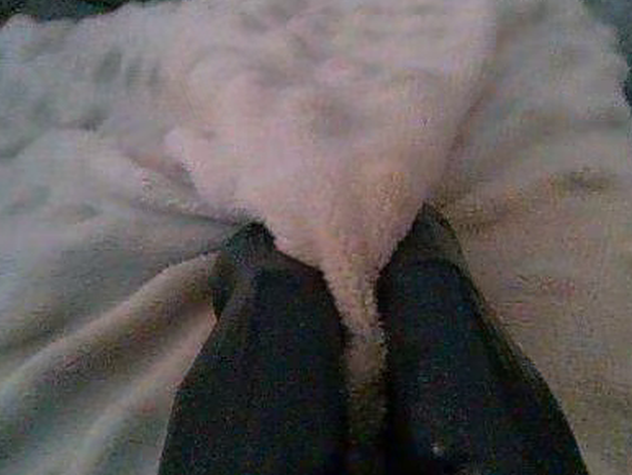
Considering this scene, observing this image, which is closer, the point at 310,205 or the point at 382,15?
the point at 310,205

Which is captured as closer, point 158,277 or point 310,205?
point 310,205

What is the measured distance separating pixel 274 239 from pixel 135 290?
0.038 metres

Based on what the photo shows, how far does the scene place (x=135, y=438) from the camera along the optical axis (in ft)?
0.294

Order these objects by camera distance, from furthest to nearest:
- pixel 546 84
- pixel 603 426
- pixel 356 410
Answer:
pixel 546 84, pixel 603 426, pixel 356 410

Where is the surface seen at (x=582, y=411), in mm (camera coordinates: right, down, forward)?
(35, 23, 91)

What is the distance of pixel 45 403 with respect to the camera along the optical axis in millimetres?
94

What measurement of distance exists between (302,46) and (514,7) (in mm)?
52

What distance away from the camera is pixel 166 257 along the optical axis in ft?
0.356

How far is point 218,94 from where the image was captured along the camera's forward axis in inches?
4.69

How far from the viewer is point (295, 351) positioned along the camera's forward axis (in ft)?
0.210

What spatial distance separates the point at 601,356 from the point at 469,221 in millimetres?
28

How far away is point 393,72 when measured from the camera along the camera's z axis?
0.409 ft

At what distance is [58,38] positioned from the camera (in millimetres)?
180

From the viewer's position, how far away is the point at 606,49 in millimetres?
154

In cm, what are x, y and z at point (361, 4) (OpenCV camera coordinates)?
(1.2, -6.0, 16.6)

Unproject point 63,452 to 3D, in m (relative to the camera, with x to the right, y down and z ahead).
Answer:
(-0.035, 0.030, 0.092)

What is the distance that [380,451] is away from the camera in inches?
2.75

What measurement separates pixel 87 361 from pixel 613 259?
0.278ft

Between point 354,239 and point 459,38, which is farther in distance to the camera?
point 459,38

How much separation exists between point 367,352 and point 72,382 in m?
0.048

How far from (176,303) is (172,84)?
61 mm

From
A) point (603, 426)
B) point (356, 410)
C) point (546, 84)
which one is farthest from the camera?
point (546, 84)
